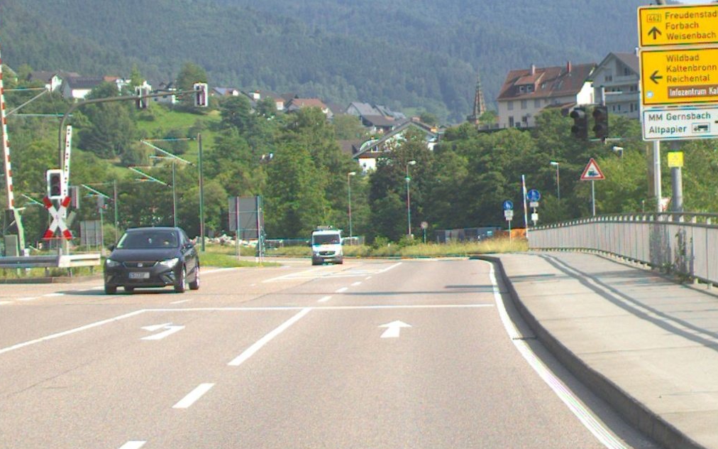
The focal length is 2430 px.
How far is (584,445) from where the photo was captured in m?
16.8

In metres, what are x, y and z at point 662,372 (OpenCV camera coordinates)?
(2.71, 1.31, 21.62)

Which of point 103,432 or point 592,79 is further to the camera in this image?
point 592,79

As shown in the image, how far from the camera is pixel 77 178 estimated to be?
67.8m

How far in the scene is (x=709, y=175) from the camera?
4844cm

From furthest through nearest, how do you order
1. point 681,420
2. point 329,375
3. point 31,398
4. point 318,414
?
point 329,375
point 31,398
point 318,414
point 681,420

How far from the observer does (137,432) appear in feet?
59.8

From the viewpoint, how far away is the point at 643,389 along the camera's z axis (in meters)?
19.7

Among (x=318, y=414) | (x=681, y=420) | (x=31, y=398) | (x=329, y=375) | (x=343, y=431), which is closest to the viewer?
(x=681, y=420)

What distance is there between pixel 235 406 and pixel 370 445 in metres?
3.89

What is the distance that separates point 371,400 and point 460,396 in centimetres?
91

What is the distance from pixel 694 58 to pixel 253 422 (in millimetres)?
28882

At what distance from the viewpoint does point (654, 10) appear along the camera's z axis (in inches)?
1833

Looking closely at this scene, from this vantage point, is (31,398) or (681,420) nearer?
(681,420)

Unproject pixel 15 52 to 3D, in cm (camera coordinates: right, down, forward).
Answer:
(-928, -461, 6608)

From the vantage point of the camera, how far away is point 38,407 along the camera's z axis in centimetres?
2055

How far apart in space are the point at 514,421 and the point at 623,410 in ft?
3.96

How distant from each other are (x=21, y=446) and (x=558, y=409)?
499 centimetres

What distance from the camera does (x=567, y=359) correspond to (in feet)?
90.0

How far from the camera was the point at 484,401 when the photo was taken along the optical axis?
21.2 m

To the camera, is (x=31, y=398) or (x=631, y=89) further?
(x=631, y=89)

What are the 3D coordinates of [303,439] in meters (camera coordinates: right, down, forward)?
(-0.40, 1.54, 17.58)

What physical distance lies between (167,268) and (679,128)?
12.4 meters
